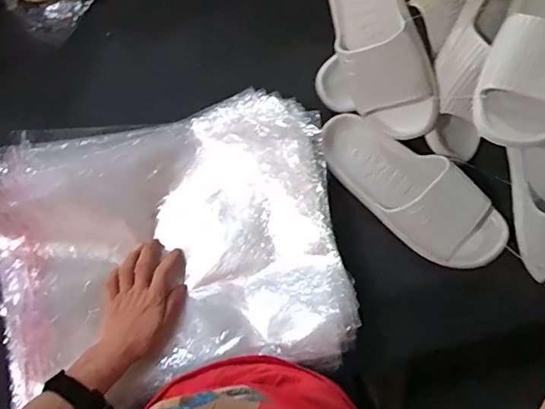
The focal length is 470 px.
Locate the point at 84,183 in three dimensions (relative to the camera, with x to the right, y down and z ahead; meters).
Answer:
(-0.231, -0.027, 0.595)

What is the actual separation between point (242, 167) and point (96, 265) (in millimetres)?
231

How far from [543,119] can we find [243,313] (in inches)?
16.44

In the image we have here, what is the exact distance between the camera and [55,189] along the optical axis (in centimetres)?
58.6

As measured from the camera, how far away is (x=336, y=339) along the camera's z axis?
1.854 ft

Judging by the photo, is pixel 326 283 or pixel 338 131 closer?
pixel 326 283

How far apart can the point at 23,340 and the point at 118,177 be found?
0.220 m

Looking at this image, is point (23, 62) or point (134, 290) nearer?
point (134, 290)

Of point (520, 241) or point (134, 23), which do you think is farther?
point (134, 23)

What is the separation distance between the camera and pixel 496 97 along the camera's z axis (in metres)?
0.510

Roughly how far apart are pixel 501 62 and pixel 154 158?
0.431 meters

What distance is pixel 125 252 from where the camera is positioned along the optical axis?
0.641 metres

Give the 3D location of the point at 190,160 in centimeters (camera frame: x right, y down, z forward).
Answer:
(-10.6, -5.7, 61.6)

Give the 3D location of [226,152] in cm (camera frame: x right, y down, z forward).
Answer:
(-5.9, -6.8, 61.2)

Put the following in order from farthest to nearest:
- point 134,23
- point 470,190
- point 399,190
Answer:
point 134,23, point 399,190, point 470,190

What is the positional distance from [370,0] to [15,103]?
53.6 cm

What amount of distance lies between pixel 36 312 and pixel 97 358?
0.367 feet

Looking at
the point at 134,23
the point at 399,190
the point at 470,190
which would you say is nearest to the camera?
the point at 470,190

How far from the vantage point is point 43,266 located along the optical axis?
2.029 ft

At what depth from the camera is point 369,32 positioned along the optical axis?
1.964 feet

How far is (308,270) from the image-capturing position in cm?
58.6

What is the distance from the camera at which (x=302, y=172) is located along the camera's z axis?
23.28 inches

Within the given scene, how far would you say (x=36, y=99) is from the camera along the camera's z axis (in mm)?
720
